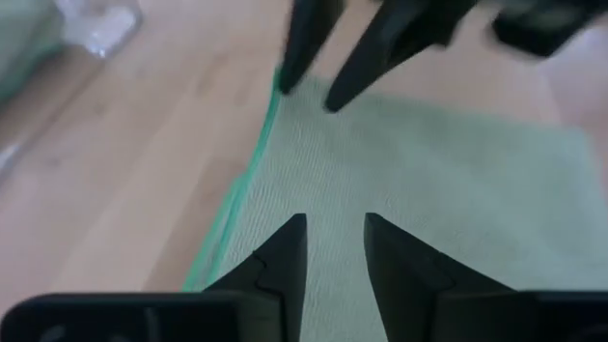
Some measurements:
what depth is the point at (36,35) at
9.5 in
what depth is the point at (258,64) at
10.5 in
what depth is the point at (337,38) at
11.4 in
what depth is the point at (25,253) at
6.8 in
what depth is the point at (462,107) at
9.4 in
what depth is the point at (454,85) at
10.0 in
